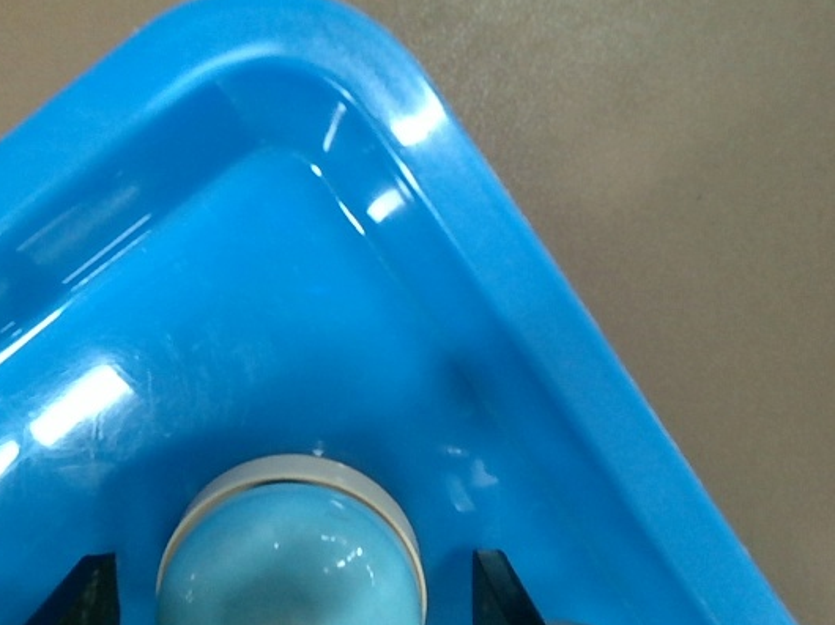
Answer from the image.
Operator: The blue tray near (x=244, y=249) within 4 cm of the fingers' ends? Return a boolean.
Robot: False
